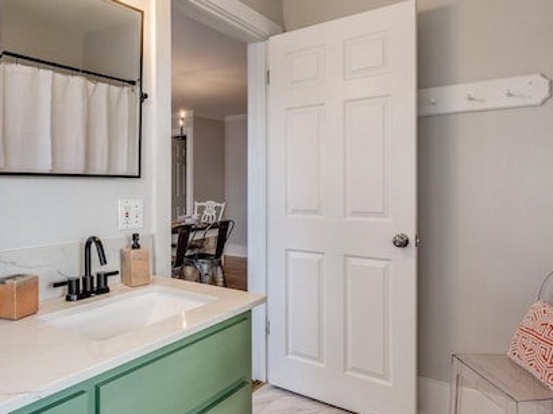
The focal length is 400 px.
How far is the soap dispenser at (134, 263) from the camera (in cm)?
142.4
